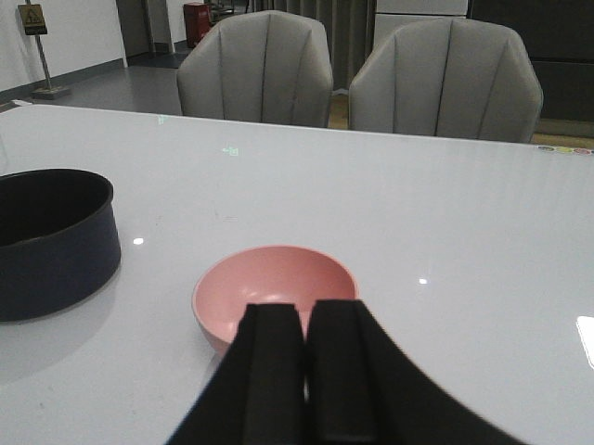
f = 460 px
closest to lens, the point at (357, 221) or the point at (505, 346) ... the point at (505, 346)
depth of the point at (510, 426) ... 32.9 centimetres
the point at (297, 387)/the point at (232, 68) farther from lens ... the point at (232, 68)
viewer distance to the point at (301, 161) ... 76.8 centimetres
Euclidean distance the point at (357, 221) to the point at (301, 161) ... 21.3 centimetres
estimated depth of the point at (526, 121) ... 108.7 centimetres
